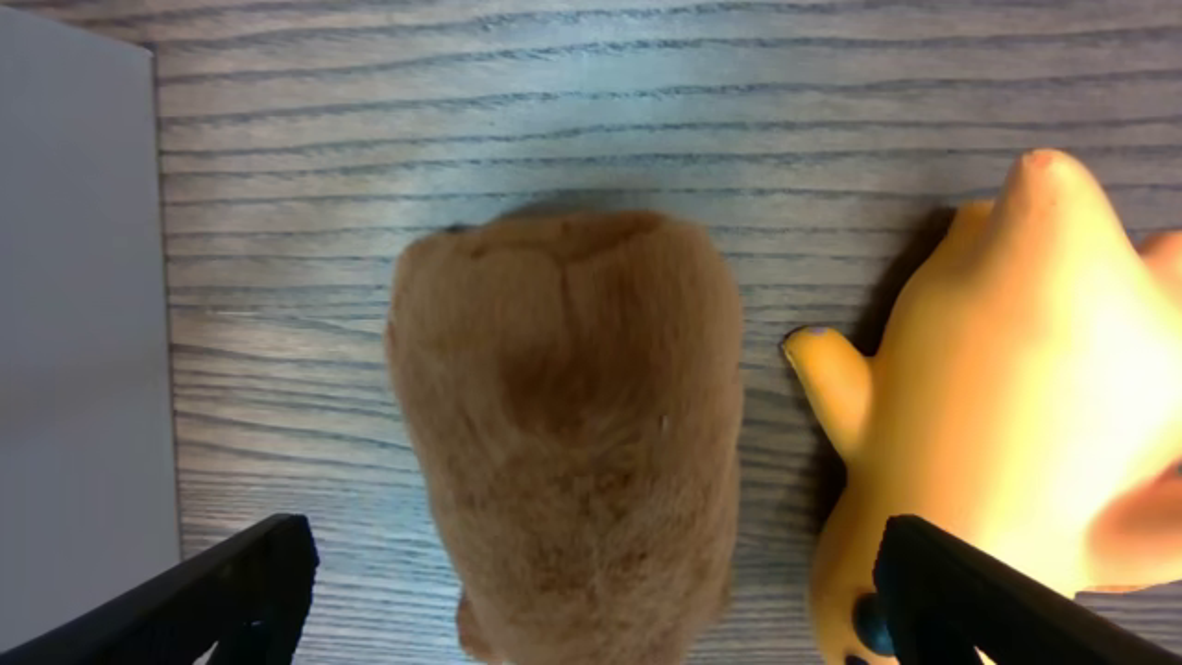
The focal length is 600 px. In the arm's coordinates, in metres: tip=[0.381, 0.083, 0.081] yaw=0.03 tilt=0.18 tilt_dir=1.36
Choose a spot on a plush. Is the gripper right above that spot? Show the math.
Plush: at (564, 425)
Going straight down, the gripper lands at: (583, 530)
Gap right in the image ≈ -0.002 m
Gap up in the image ≈ 0.017 m
Image right, in the arm's axes = (cos(yaw), sin(yaw)) = (cos(0.03), sin(0.03)) = (1.000, 0.030)
Image up, in the arm's axes = (-sin(yaw), cos(yaw)) = (-0.030, 1.000)
Move = gap right · image right + gap up · image up = -0.002 · (1.000, 0.030) + 0.017 · (-0.030, 1.000) = (-0.003, 0.017) m
New position = tip + move = (0.381, 0.083) + (-0.003, 0.017) = (0.378, 0.100) m
Distance to move = √((-0.003)² + 0.017²) = 0.017 m
Lined up (within 0.02 m)? 0.017 < 0.02, so yes
